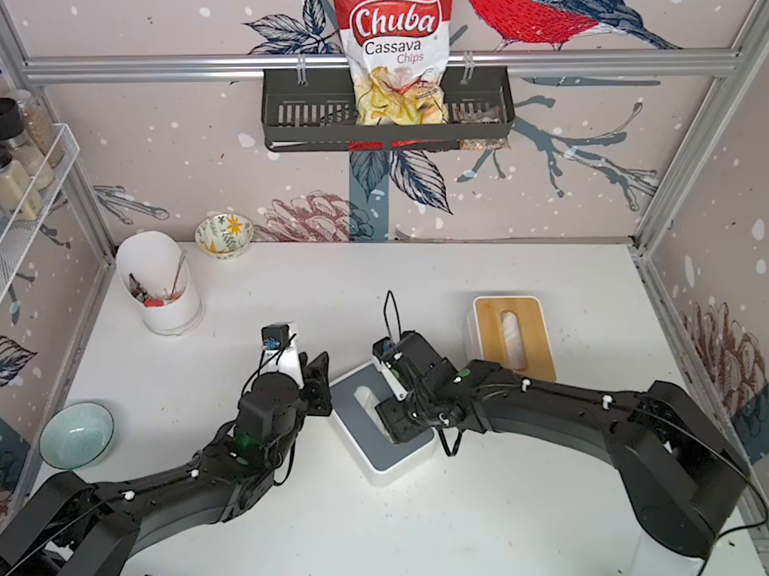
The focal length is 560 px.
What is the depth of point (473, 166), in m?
1.16
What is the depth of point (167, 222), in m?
1.23
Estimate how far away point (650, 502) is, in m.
0.48
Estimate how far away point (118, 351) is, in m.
1.07
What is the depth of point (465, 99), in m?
0.95
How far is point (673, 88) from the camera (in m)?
1.02
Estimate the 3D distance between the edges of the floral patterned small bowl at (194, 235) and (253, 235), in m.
0.12
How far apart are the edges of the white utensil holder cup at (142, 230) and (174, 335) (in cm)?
20.2
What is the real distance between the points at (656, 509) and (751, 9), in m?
0.84
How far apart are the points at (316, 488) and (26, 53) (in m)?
0.85
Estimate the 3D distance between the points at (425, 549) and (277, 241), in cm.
70.7
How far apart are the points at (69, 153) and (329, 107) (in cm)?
43.7
